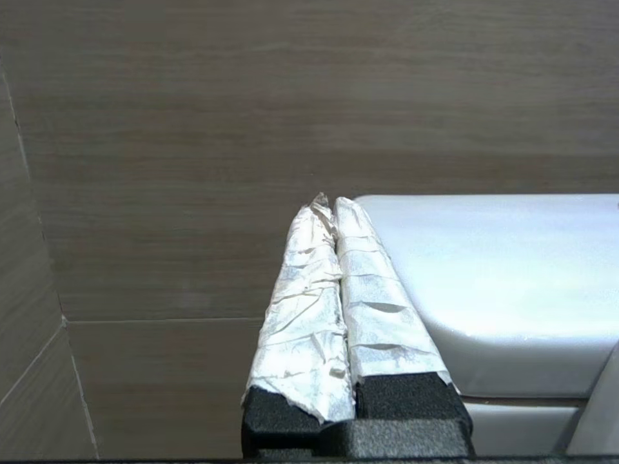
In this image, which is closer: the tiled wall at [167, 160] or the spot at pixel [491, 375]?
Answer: the spot at pixel [491, 375]
